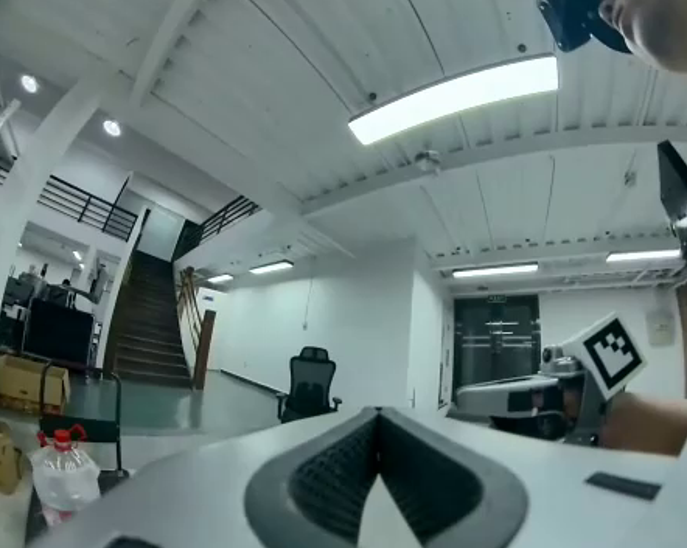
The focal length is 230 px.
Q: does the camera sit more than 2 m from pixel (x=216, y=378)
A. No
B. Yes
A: B
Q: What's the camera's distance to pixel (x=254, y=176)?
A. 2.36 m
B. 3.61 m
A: A
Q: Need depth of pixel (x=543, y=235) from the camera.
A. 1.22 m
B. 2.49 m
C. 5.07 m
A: B
